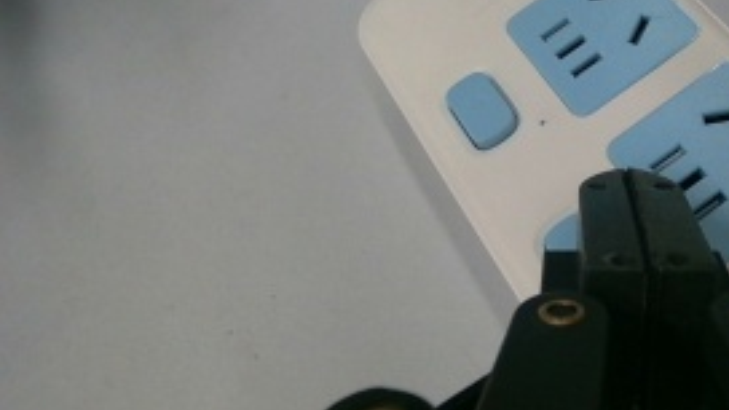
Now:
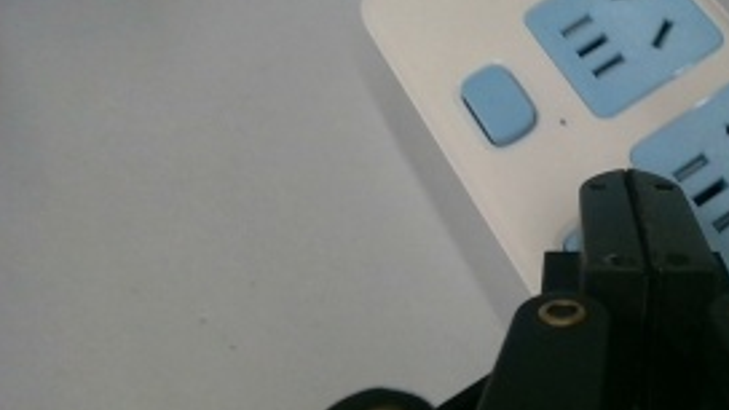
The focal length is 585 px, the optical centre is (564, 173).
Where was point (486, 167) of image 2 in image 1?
[471, 171]
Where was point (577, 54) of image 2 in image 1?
[556, 57]
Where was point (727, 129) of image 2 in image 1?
[704, 119]
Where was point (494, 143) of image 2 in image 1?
[478, 148]
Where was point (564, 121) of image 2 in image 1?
[544, 122]
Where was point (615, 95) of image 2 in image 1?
[592, 93]
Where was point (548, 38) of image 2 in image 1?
[528, 44]
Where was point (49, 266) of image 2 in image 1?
[99, 287]
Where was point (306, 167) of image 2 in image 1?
[320, 184]
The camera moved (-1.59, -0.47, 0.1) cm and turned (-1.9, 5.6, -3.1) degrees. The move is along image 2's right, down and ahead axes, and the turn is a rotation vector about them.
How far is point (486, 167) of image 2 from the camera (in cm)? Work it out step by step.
In image 1: (471, 171)
Lens distortion: small
Without the rotation = (471, 171) rotated by (1.9, -5.6, 3.1) degrees = (412, 145)
Disparity in x = 412 - 486 = -74 px
Pixels from centre = 412 - 564 = -152 px
Depth = (focal length * move right - pixels from centre * move ahead) / disparity = (585 * (-1.59) - (-152) * 0.1) / (-74) = (-930.15 - (-15.2)) / (-74) = -914.95 / (-74) = 12.4 cm
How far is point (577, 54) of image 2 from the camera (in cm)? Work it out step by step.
In image 1: (556, 57)
Lens distortion: small
Without the rotation = (556, 57) rotated by (1.9, -5.6, 3.1) degrees = (505, 34)
Disparity in x = 505 - 577 = -72 px
Pixels from centre = 505 - 564 = -59 px
Depth = (focal length * move right - pixels from centre * move ahead) / disparity = (585 * (-1.59) - (-59) * 0.1) / (-72) = (-930.15 - (-5.9)) / (-72) = -924.25 / (-72) = 12.8 cm
